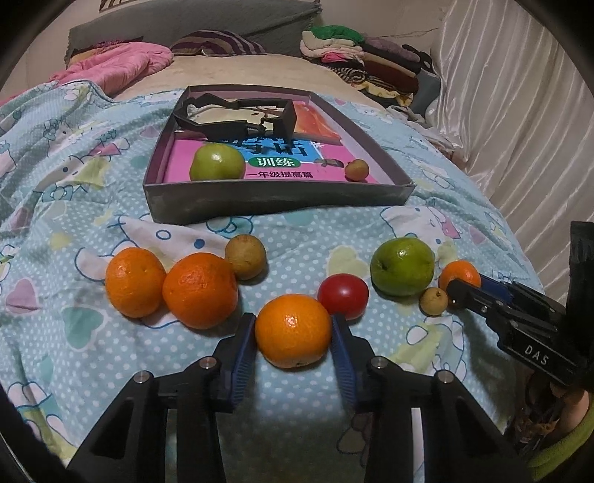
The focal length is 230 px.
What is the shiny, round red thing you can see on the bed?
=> It looks like a small red fruit, perhaps a cherry tomato.
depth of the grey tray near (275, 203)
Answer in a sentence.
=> The camera depth at the grey tray near (275, 203) is 15.4 cm.
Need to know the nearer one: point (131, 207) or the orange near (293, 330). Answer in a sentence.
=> Comparing point (131, 207) and the orange near (293, 330), the smaller distance from the camera belongs to the orange near (293, 330).
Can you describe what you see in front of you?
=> My gripper is around an orange on a bed with a light blue patterned cover, with other fruit, a shallow grey box holding a pink book, a second black gripper and a pile of folded clothes also in view.
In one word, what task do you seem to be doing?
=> Sorting
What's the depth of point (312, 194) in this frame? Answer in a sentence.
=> Looking through the camera, point (312, 194) is about 15.6 cm away.
